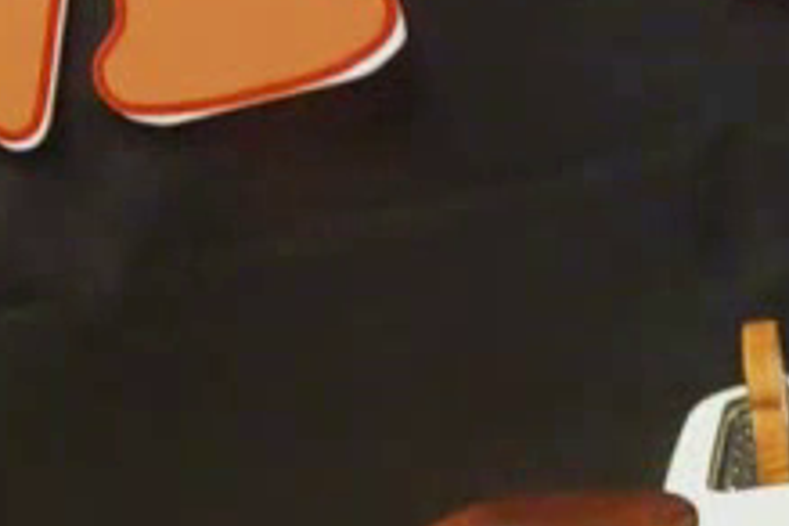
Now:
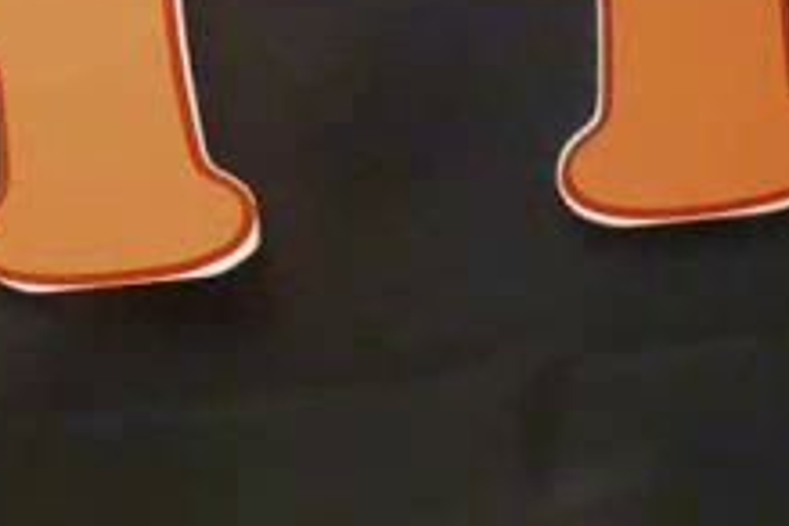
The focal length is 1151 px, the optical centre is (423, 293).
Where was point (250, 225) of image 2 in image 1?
[394, 17]
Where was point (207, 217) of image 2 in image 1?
[348, 15]
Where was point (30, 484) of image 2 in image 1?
[193, 336]
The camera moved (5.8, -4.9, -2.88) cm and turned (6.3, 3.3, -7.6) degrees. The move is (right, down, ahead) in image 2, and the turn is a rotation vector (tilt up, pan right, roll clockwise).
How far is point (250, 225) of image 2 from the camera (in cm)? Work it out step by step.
Same point in image 1: (394, 17)
Lens distortion: too large to triangulate
Depth ≈ 57.5 cm
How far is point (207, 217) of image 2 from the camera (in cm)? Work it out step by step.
Same point in image 1: (348, 15)
Lens distortion: too large to triangulate
Depth ≈ 57.2 cm
